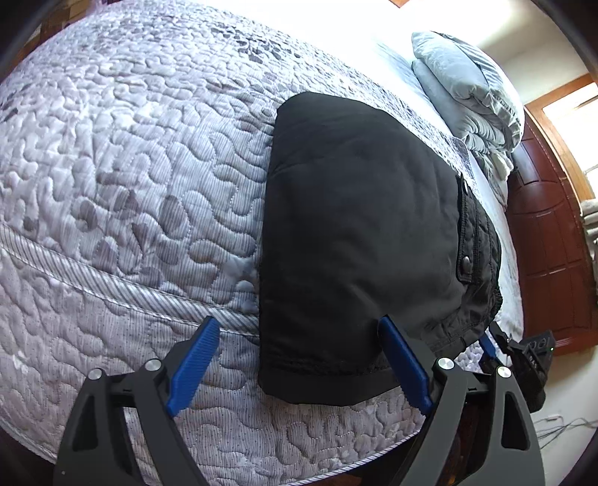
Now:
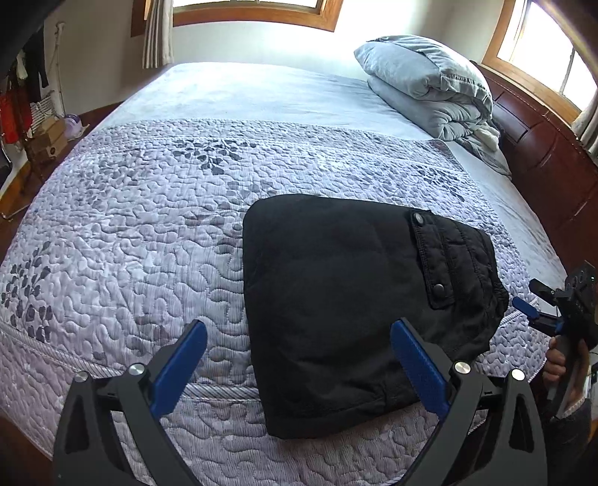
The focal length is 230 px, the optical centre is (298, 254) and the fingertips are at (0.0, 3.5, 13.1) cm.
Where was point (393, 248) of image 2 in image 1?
[445, 200]
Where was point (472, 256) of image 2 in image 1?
[491, 248]
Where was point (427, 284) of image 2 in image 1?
[459, 252]
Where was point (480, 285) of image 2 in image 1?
[490, 278]
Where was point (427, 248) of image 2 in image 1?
[467, 217]
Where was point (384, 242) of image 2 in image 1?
[439, 190]
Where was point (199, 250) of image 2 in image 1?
[215, 116]
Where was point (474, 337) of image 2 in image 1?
[475, 325]
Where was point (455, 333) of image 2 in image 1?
[463, 314]
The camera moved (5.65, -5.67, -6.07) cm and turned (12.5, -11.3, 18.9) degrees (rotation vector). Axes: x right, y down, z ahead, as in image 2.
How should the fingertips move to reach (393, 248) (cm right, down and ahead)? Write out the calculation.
In image 1: (445, 200)
Lens distortion: too large to triangulate
Estimated depth ≈ 22.8 cm
Right of the camera ≈ 10.0 cm
Down from the camera ≈ -0.6 cm
From the fingertips = (right, down, depth) - fingertips = (10.0, -0.6, 22.8) - (0.0, 3.5, 13.1) = (10.0, -4.1, 9.7) cm
Would closing now pinch that exact spot? no
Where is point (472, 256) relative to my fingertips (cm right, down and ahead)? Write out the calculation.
In image 1: (491, 248)
Lens distortion: too large to triangulate
Estimated depth ≈ 23.9 cm
Right of the camera ≈ 22.9 cm
Down from the camera ≈ 0.2 cm
From the fingertips = (right, down, depth) - fingertips = (22.9, 0.2, 23.9) - (0.0, 3.5, 13.1) = (22.9, -3.3, 10.8) cm
Would closing now pinch that exact spot? no
